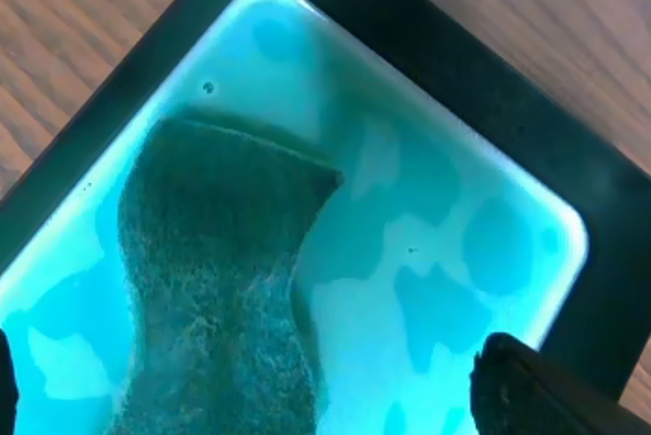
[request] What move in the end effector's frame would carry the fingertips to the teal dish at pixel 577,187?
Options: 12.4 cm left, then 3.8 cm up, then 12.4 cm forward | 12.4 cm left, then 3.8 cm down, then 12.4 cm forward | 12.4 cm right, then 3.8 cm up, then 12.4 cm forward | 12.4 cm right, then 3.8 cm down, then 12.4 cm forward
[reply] 12.4 cm right, then 3.8 cm down, then 12.4 cm forward
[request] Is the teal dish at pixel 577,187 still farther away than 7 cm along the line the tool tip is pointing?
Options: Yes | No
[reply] Yes
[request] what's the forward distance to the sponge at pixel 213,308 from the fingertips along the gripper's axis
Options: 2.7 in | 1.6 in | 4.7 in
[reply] 2.7 in
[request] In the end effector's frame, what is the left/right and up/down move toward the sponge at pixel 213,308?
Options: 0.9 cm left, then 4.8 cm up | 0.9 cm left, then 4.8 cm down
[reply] 0.9 cm left, then 4.8 cm down
